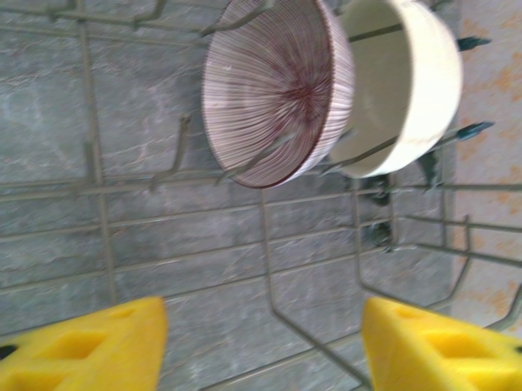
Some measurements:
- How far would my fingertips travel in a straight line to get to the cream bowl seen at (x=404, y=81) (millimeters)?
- 191 mm
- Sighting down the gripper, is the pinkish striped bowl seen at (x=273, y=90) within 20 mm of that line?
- Nope
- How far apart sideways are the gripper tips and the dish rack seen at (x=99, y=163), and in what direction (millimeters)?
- Left 117 mm
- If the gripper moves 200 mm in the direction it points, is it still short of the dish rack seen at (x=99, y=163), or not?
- Nope
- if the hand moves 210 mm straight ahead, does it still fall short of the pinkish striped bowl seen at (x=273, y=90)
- Nope
